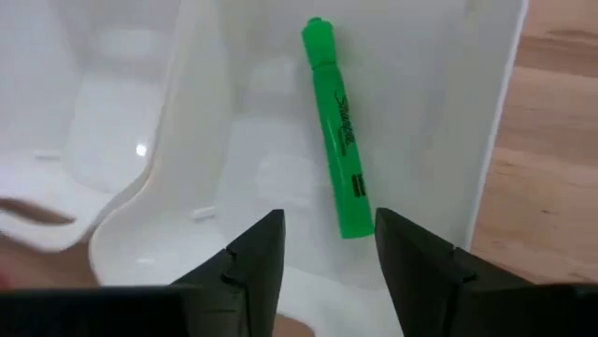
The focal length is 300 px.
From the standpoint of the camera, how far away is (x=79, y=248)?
0.762 ft

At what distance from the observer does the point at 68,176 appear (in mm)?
228

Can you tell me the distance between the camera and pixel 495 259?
155 mm

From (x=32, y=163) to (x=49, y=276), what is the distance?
96mm

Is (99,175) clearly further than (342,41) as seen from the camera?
Yes

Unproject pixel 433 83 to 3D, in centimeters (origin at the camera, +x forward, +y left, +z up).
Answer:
(16.6, -7.0, 4.7)

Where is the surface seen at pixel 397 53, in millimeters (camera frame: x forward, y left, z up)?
(171, -52, 65)

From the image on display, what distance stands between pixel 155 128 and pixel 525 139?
0.219 m

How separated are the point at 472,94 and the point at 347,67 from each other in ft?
0.227

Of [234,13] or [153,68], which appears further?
[153,68]

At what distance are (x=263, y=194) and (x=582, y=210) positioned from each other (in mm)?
166

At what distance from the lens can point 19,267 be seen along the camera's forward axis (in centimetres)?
24.8

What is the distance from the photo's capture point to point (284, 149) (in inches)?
7.35

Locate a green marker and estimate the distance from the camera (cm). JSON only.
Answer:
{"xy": [335, 130], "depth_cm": 16.6}

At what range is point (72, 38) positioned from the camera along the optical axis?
0.719 ft

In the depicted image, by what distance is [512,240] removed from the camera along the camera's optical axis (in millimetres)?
154

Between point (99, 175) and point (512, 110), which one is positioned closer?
point (512, 110)

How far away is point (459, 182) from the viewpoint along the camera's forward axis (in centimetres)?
16.1
